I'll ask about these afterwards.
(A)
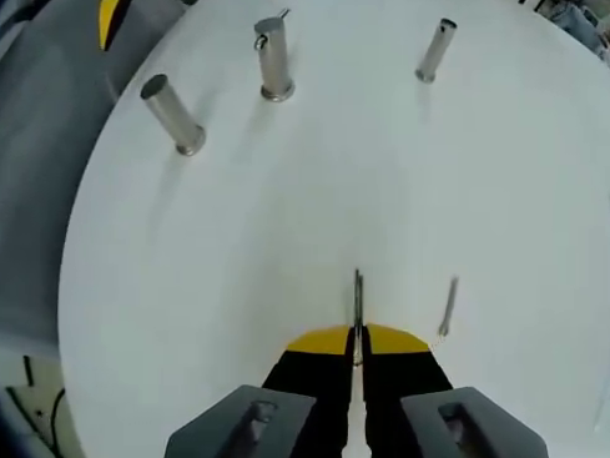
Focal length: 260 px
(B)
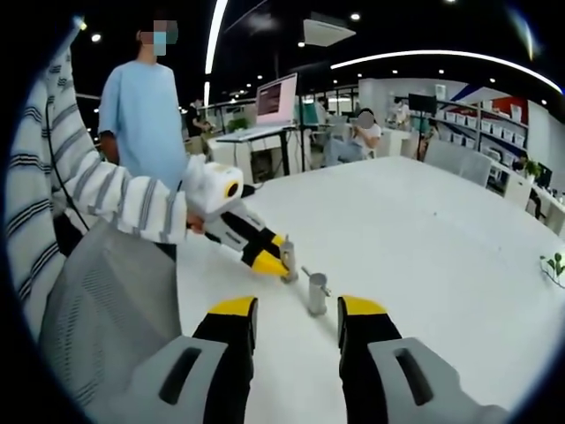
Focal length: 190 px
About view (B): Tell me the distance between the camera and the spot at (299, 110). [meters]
1.737 m or so.
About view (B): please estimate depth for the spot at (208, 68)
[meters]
3.184 m.
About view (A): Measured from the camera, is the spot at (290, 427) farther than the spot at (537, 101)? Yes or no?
No
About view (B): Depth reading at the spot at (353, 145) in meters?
Around 2.220 m.
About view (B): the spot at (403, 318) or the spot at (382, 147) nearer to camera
The spot at (403, 318) is nearer.
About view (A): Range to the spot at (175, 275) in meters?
0.159 m, roughly.
